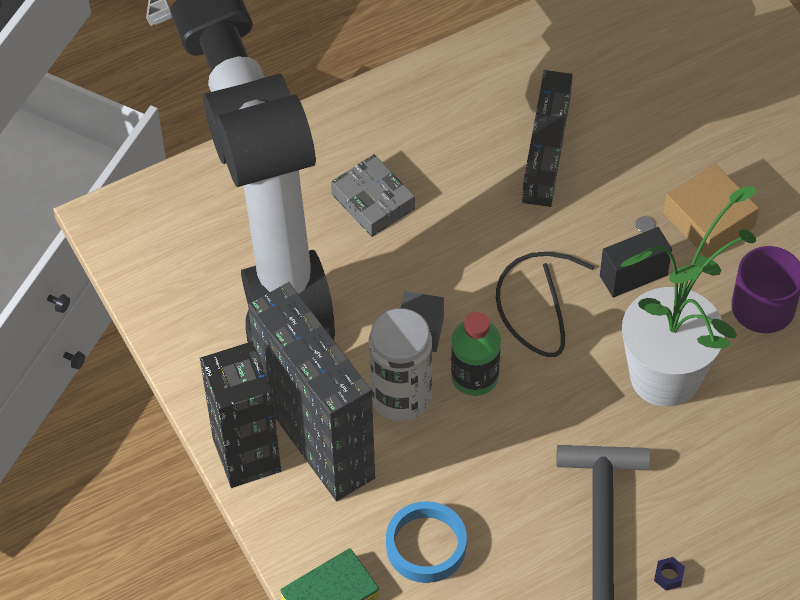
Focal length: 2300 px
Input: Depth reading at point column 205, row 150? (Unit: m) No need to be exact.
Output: 3.0 meters
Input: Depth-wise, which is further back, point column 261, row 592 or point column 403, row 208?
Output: point column 261, row 592
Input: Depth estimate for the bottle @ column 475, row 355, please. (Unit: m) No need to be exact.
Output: 2.8 meters
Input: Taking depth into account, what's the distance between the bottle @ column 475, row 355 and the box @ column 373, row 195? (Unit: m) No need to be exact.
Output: 0.3 meters
